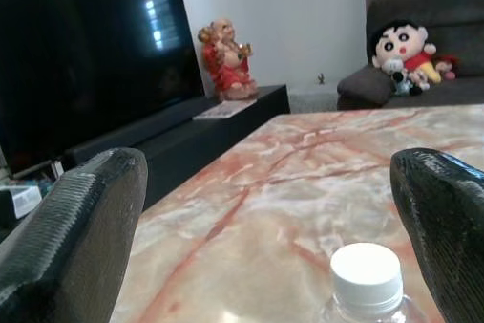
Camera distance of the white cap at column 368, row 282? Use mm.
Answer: 157 millimeters
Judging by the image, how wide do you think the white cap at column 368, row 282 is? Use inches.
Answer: 1.1 inches
